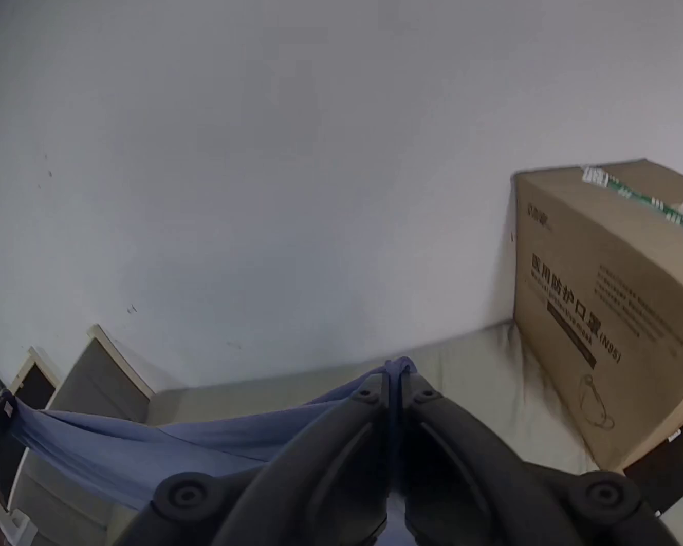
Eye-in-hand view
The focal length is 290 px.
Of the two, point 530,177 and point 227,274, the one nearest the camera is point 530,177.
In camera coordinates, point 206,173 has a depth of 64.2cm.
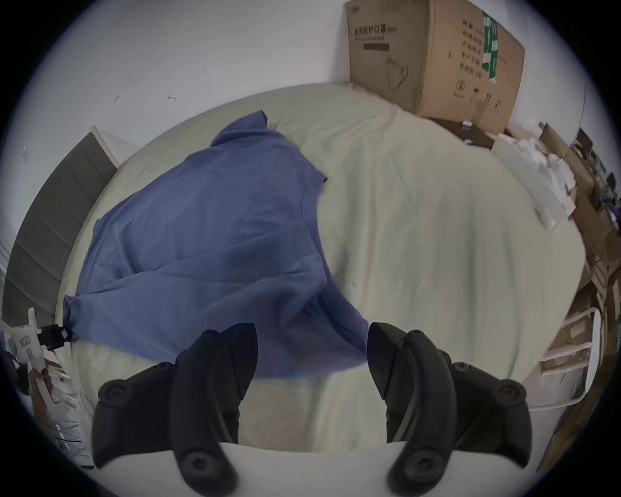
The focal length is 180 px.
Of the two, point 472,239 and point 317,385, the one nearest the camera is point 317,385.
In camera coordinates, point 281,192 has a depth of 27.2cm.
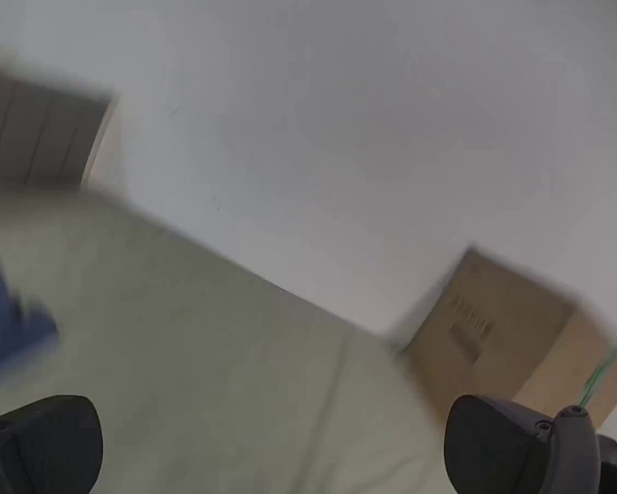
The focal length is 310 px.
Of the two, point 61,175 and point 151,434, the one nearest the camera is point 151,434.
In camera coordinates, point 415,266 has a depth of 113.5cm.
